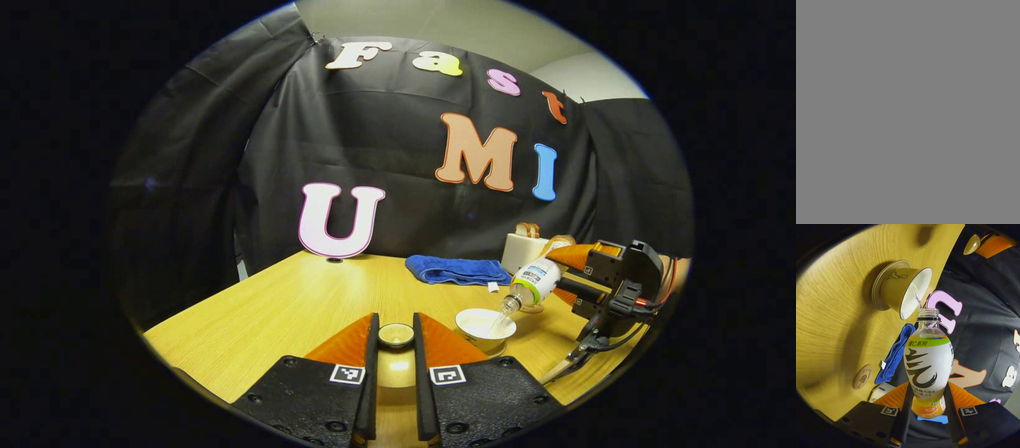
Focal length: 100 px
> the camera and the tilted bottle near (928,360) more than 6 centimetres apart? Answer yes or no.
Yes.
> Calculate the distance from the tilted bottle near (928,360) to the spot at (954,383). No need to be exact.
62 centimetres.
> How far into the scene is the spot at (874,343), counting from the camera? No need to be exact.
24 centimetres.
